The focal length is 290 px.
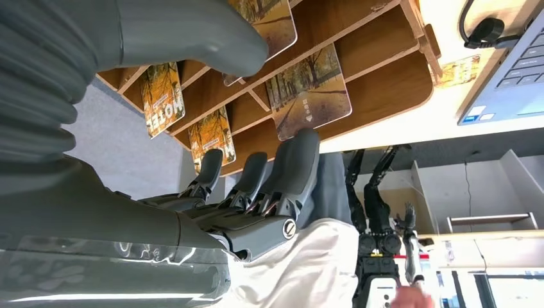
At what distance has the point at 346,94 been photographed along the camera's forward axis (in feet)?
0.52

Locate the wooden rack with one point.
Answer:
(378,68)

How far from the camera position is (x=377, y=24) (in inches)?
6.17

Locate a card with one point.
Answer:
(308, 92)

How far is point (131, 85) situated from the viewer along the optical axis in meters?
0.23
